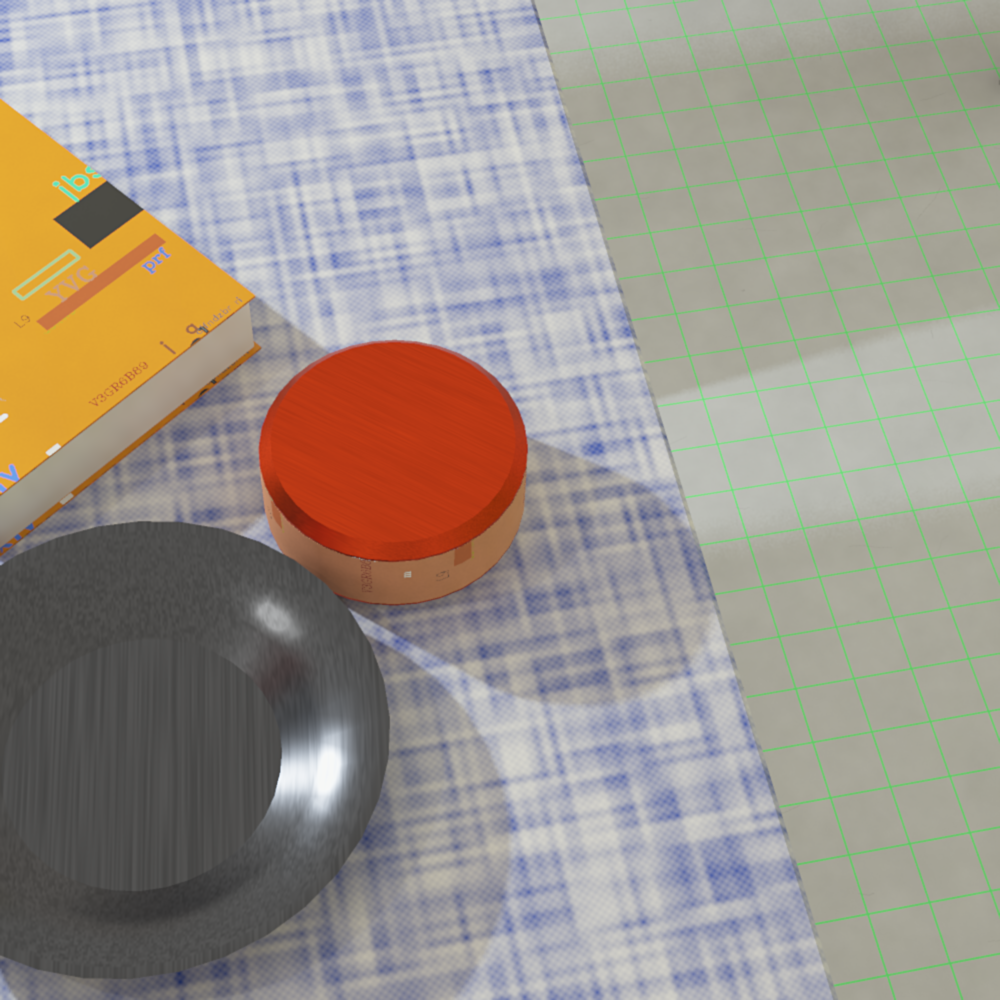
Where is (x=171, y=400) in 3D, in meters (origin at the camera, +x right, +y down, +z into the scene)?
(-0.110, -0.033, 0.687)

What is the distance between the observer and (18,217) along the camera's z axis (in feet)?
2.298

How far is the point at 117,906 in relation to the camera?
0.588m

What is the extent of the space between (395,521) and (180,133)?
0.701 feet

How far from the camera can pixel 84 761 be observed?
0.616 meters

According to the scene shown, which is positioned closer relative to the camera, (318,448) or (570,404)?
(318,448)

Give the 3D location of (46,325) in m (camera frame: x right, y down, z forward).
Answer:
(-0.149, -0.057, 0.675)

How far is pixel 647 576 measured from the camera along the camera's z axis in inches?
26.06

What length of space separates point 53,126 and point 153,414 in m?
0.145

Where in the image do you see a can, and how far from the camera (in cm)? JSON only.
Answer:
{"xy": [394, 471], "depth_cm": 64.0}

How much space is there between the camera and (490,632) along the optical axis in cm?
64.9

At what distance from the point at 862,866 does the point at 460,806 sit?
1.003m

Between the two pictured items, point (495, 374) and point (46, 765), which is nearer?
point (46, 765)

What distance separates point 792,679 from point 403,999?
109.6 centimetres

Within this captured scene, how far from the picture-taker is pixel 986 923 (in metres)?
1.536

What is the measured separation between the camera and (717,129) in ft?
6.482

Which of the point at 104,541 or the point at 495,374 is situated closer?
the point at 104,541

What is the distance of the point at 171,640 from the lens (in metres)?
0.640
